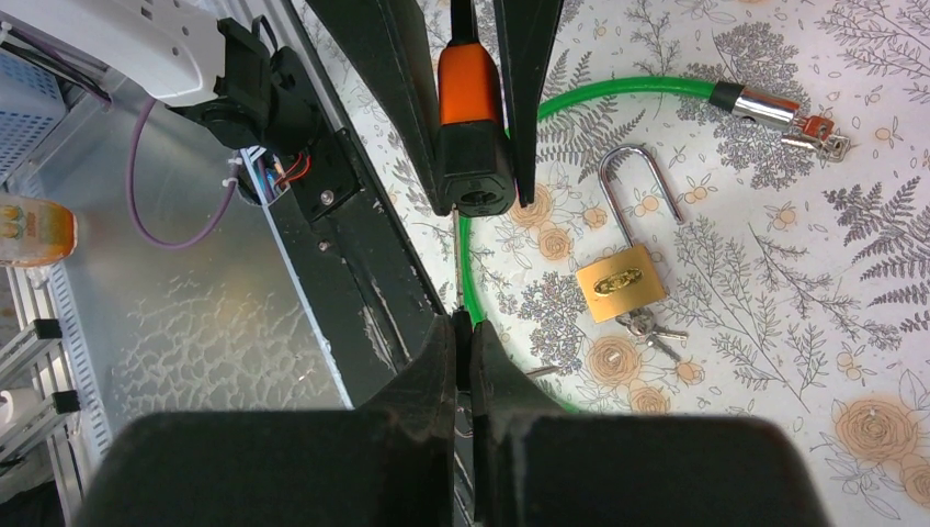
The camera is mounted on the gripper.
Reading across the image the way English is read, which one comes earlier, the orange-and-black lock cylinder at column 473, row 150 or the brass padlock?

The orange-and-black lock cylinder

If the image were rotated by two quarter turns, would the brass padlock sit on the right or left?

Left

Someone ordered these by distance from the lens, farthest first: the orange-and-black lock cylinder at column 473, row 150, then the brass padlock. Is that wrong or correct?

Wrong

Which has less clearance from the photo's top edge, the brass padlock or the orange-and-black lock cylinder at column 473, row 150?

The orange-and-black lock cylinder

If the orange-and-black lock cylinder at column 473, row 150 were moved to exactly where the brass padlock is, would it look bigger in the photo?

No

